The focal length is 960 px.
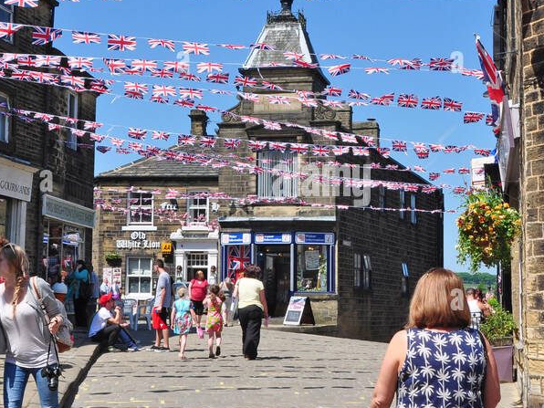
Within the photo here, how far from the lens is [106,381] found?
14.7 metres

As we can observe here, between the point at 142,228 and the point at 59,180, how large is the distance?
12175 mm

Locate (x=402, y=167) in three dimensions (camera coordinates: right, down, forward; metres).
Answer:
(5.41, -1.51, 39.57)

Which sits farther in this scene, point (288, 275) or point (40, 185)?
point (288, 275)

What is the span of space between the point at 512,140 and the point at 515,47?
4.93 ft

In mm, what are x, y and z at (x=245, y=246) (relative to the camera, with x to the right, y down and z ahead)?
(-1037, 1683, 37482)

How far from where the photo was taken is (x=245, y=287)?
59.9 ft

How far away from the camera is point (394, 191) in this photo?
43.8 m

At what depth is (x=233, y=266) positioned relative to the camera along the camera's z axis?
37365 mm

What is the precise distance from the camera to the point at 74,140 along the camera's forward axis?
3190 cm

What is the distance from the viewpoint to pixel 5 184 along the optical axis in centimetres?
2719

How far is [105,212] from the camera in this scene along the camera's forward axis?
43.9 m

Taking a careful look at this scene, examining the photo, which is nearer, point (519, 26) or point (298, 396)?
point (519, 26)

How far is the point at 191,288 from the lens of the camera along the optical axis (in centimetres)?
2155

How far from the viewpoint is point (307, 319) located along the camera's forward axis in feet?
105

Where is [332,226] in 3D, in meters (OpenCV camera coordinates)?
(2.33, 0.87, 36.42)

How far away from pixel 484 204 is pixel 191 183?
1194 inches

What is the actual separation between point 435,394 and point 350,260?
111 feet

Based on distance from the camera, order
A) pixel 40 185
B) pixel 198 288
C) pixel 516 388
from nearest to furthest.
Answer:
1. pixel 516 388
2. pixel 198 288
3. pixel 40 185

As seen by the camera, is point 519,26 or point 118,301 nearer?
point 519,26

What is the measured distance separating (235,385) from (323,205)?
74.3 ft

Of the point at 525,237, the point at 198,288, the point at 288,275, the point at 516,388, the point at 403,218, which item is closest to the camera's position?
the point at 525,237

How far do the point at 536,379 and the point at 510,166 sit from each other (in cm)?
461
